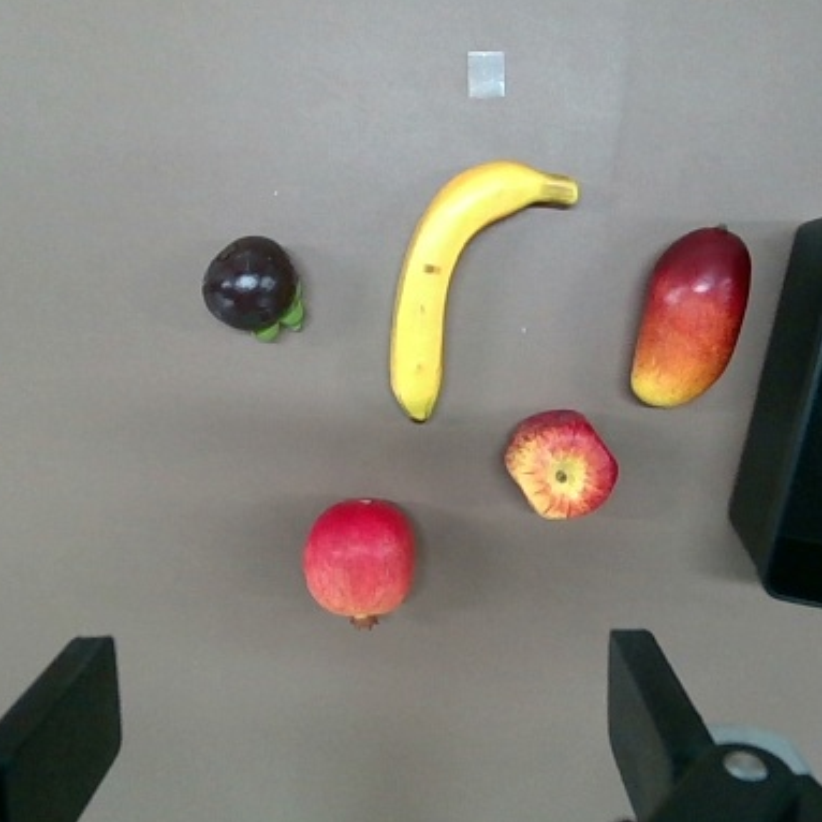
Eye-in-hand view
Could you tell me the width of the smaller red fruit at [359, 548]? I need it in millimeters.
72 mm
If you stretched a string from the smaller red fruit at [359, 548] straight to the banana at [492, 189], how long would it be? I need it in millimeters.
246 mm
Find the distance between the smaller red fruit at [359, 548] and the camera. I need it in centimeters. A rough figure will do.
54 cm
